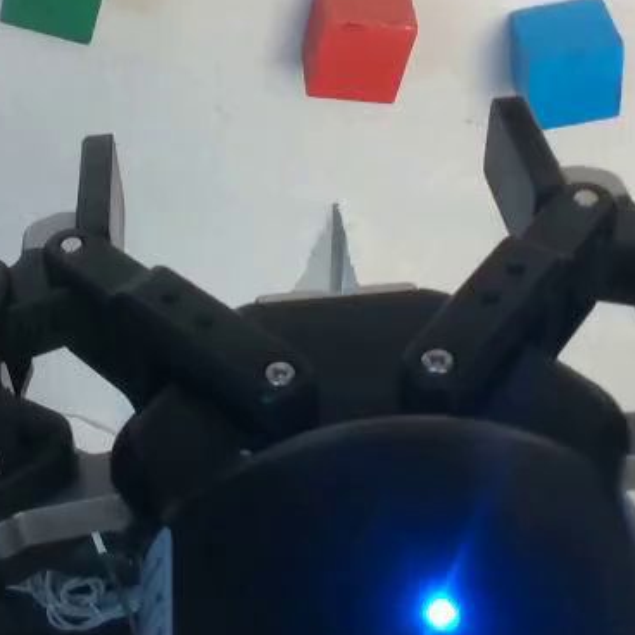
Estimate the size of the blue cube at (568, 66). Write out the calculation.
Real size ≈ 6.5 cm
Edge pixels: (557, 4), (579, 121)
Size in pixels = √((579 - 557)² + (121 - 4)²) = 119 px
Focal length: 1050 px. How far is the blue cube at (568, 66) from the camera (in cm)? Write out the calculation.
Distance = focal length · real size / size in pixels = 1050 · 6.5 / 119 = 57.4 cm
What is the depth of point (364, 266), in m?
0.73
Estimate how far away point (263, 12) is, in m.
0.59
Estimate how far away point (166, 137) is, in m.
0.66
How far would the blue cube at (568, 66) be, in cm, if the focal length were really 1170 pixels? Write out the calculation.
Distance = focal length · real size / size in pixels = 1170 · 6.5 / 119 = 63.9 cm
